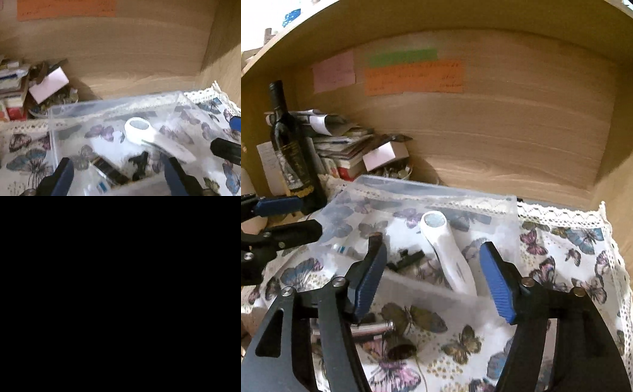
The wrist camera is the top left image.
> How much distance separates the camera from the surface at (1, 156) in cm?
22.0cm.
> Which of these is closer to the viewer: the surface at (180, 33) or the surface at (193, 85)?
It looks like the surface at (180, 33) is nearer.
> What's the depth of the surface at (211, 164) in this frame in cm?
About 25.9cm from the camera.
